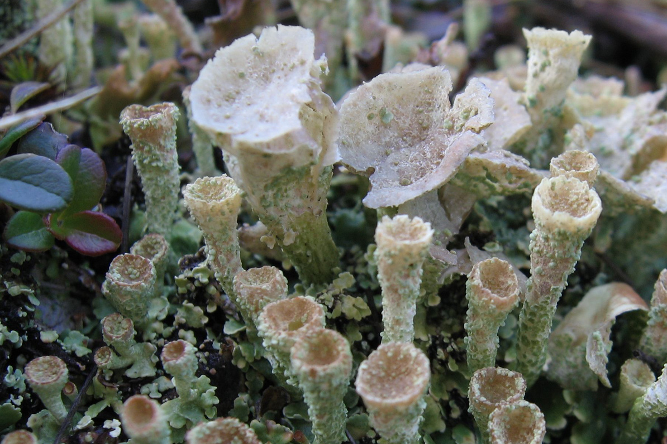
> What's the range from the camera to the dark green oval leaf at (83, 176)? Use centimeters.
8.2 centimeters.
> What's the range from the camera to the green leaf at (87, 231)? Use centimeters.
8.3 centimeters.
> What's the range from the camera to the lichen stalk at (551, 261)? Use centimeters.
7.6 centimeters.
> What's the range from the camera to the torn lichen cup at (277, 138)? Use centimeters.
7.1 centimeters.
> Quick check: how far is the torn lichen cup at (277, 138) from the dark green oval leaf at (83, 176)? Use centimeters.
2.2 centimeters.
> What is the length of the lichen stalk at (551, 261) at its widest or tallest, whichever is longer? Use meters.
0.018 meters.
